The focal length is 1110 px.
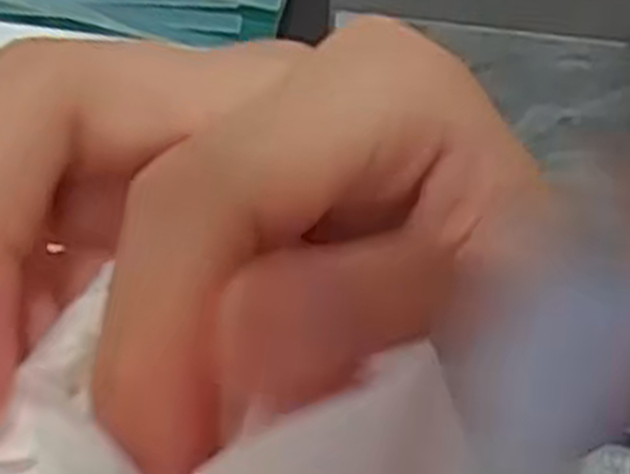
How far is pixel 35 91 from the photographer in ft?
0.407

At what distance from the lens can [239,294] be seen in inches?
3.93

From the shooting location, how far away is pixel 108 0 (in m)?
0.445

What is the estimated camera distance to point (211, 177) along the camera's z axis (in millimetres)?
117

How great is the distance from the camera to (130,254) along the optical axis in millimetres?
116

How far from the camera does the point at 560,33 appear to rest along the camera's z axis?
1.508 m

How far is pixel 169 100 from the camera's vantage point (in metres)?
0.135
